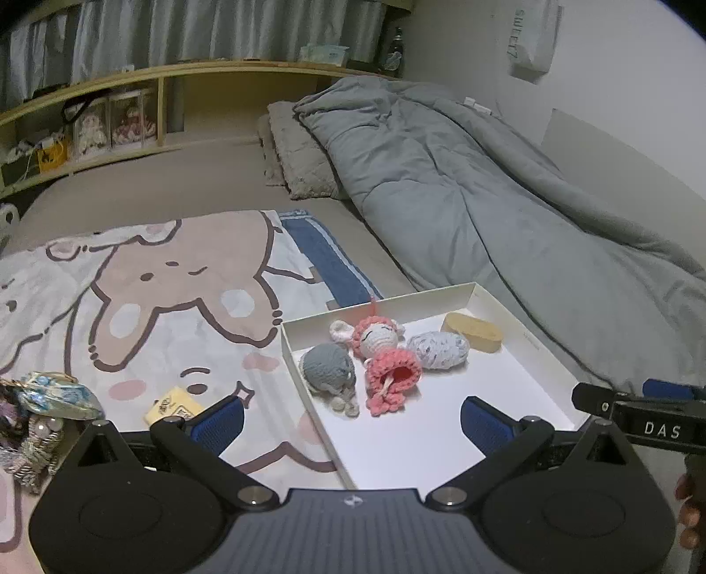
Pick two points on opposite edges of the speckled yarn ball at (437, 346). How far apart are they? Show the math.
Actual size ≈ 4.8 cm
Opposite edges: (437, 331), (437, 371)
Apparent size = 371 − 331 = 40 px
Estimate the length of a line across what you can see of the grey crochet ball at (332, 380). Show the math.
Actual size ≈ 8.3 cm
Opposite edges: (317, 344), (348, 417)
Apparent size = √((348 − 317)² + (417 − 344)²) = 79 px
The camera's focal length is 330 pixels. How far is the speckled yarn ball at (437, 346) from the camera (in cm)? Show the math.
Distance = focal length × actual size / apparent size = 330 × 4.8 / 40 = 39.6 cm
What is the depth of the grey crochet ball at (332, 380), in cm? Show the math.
Distance = focal length × actual size / apparent size = 330 × 8.3 / 79 = 34.7 cm
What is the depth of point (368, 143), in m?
0.679
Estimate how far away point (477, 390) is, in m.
0.390
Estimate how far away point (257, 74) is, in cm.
98.0
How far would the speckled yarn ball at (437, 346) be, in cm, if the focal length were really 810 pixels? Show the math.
Distance = focal length × actual size / apparent size = 810 × 4.8 / 40 = 97.2 cm
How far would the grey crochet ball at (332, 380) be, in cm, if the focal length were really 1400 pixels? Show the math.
Distance = focal length × actual size / apparent size = 1400 × 8.3 / 79 = 147.1 cm
